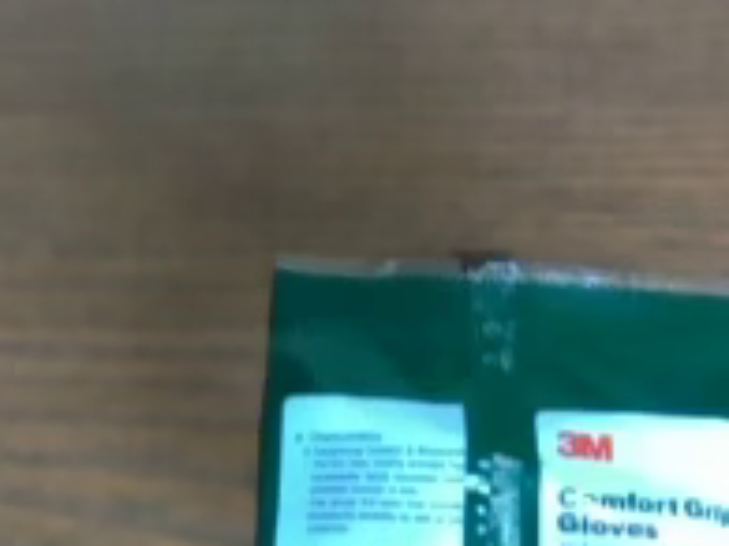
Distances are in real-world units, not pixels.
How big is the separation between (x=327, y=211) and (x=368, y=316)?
0.04 metres

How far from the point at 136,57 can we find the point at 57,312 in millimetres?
86

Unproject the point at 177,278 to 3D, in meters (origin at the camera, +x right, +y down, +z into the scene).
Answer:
(-0.055, 0.002, 0.355)

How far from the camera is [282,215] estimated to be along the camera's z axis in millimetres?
364

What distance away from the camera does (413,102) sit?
380 mm

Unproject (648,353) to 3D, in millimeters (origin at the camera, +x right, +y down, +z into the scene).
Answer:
(80, 23, 351)

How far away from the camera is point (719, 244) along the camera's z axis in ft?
1.21

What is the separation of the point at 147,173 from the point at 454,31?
4.14 inches

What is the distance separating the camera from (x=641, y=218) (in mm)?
371

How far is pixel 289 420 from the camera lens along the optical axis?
336 millimetres

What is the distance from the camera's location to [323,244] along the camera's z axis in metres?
0.36

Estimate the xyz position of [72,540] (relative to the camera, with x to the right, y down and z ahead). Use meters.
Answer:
(-0.081, 0.074, 0.326)

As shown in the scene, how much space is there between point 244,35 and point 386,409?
0.423 feet

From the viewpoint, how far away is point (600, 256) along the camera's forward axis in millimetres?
366

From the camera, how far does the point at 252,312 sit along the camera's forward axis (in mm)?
353

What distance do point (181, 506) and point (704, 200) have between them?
179 millimetres

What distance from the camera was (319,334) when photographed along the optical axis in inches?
13.71
